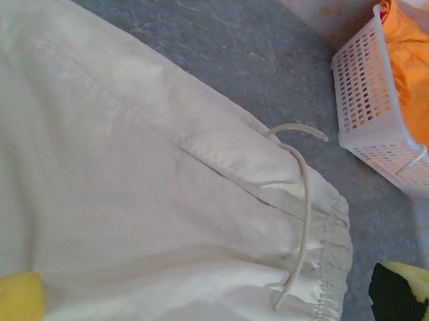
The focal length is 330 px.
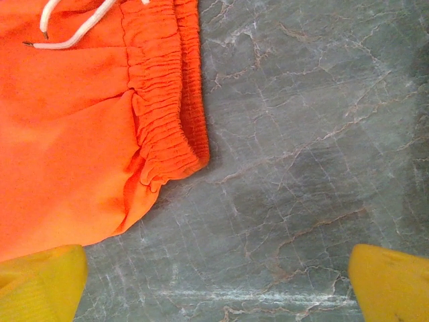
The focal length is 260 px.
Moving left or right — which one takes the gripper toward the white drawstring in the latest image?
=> left
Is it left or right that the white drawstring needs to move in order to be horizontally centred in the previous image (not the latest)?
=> left
